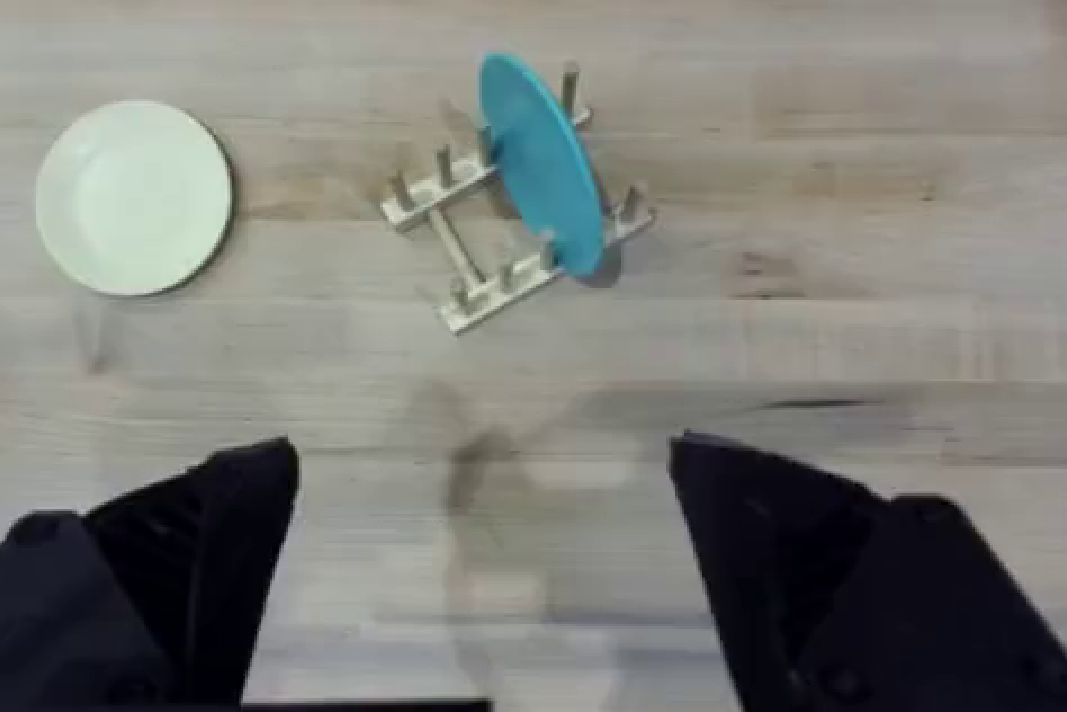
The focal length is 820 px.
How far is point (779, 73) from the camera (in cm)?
46.6
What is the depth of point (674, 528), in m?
0.450
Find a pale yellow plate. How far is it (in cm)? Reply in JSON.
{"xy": [136, 181], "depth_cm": 47.7}
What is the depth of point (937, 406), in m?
0.447
